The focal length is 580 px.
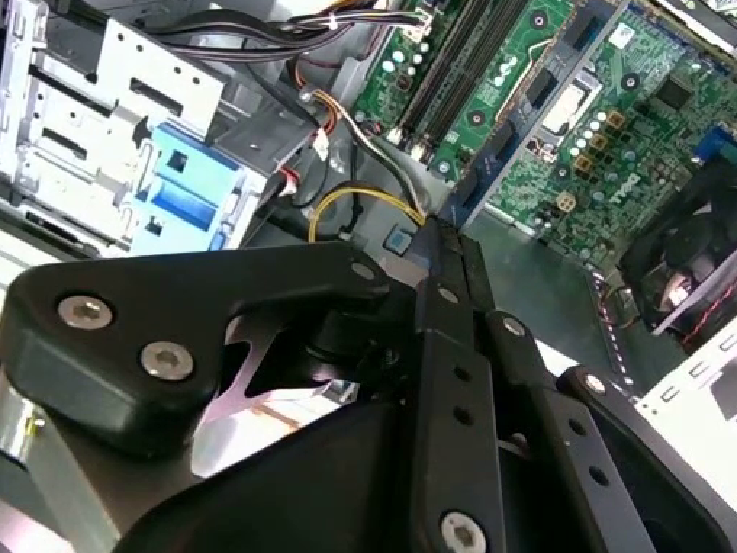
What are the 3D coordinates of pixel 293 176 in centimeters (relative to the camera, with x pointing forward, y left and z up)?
(40.0, 5.1, 6.9)

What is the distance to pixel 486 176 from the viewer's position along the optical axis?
177 millimetres

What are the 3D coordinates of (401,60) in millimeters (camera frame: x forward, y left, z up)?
(396, -23, 148)

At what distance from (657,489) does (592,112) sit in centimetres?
35.4

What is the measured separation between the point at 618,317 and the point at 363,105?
0.782ft

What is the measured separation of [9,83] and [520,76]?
0.302m

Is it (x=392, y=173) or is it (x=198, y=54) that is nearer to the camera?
(x=198, y=54)

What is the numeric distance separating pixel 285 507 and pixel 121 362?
1.06 inches

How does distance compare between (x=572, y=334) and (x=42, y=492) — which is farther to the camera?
(x=572, y=334)

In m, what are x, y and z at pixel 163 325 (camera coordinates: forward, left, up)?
(0.080, 0.028, -0.007)

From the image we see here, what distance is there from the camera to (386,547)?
64 mm

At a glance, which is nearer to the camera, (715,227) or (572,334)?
(715,227)

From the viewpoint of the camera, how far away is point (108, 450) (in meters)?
0.072

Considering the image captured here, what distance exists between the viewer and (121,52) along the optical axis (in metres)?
0.288

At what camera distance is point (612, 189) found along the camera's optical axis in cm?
41.9

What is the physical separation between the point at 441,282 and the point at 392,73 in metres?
0.319

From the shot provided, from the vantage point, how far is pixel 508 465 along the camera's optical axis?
0.284 ft

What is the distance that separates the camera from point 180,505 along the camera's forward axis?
2.43 inches

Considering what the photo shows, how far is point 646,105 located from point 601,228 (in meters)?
0.095

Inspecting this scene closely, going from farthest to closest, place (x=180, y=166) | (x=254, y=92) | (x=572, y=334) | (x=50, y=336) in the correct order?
(x=254, y=92), (x=572, y=334), (x=180, y=166), (x=50, y=336)

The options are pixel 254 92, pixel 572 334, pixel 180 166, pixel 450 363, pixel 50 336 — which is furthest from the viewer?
pixel 254 92

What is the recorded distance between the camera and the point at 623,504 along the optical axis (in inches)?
3.02

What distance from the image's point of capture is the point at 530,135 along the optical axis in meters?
0.174
